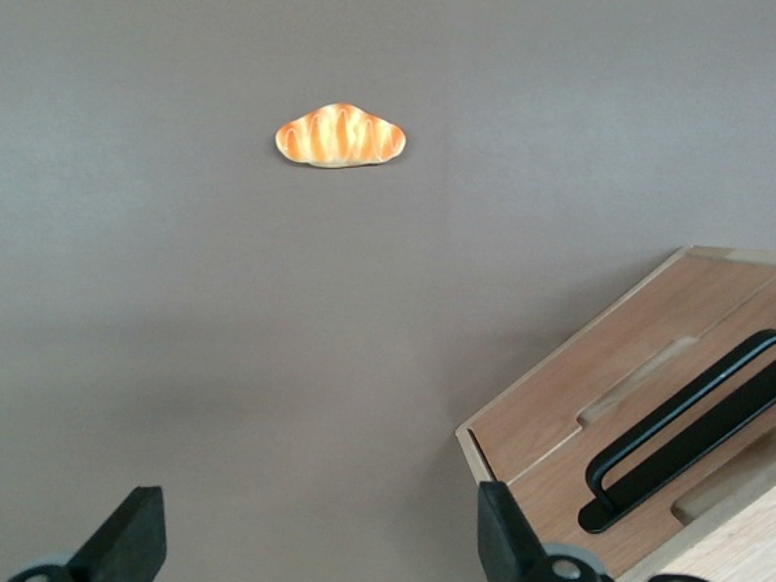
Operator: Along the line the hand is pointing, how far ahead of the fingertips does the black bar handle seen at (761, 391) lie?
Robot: 18.1 centimeters
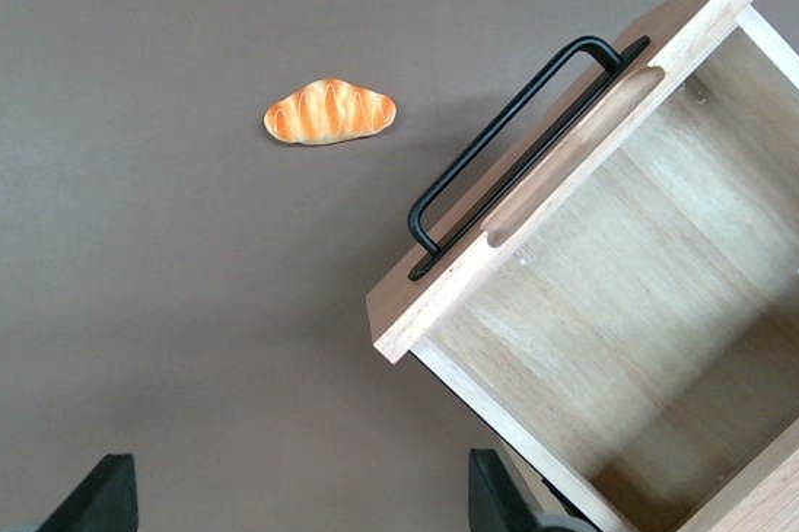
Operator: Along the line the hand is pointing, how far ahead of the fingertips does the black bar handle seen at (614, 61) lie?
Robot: 19.8 centimeters
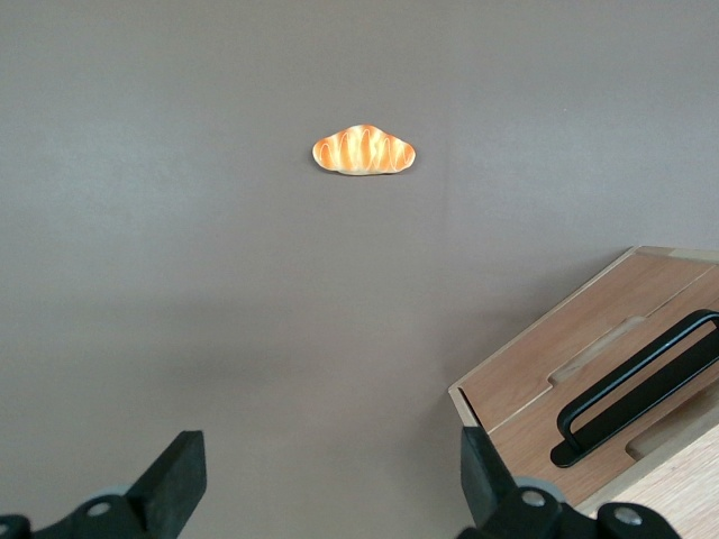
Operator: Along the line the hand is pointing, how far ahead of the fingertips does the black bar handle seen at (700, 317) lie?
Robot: 19.9 centimeters
